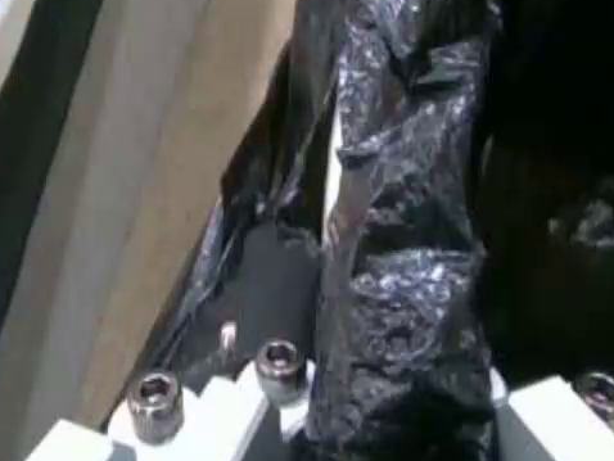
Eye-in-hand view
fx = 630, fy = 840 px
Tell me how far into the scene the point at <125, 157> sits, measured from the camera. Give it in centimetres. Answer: 57.9 centimetres.
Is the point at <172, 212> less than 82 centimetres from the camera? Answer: Yep.
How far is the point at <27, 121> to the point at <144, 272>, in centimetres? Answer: 22.6 centimetres.
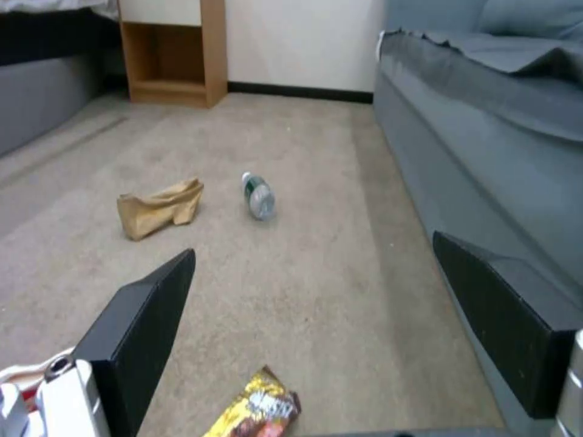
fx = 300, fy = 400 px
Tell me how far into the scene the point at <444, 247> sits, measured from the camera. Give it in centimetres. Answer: 12.2 centimetres.
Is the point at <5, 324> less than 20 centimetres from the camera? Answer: Nope.
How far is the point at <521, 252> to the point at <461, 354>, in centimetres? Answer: 17.1 centimetres.
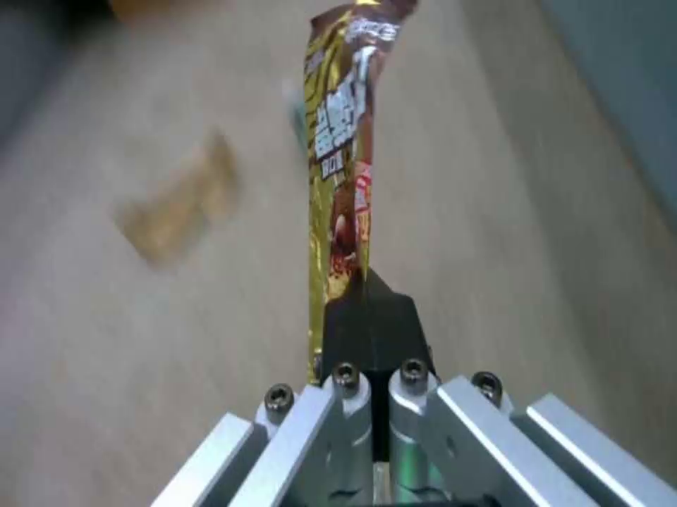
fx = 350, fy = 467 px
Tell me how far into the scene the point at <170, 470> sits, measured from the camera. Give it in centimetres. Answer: 37.6 centimetres.
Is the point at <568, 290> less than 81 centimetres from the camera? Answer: Yep.
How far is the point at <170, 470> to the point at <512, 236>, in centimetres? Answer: 45.3 centimetres.
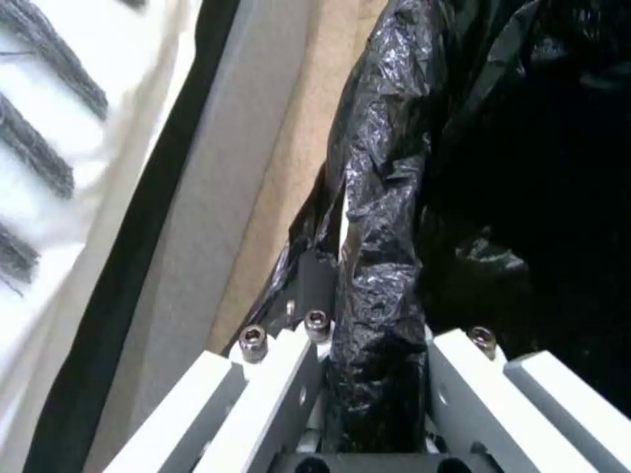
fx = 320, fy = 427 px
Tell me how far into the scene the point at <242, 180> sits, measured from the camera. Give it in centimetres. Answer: 56.9 centimetres.
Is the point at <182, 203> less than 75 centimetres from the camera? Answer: Yep.
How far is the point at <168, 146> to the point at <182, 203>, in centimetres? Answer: 6.5 centimetres.
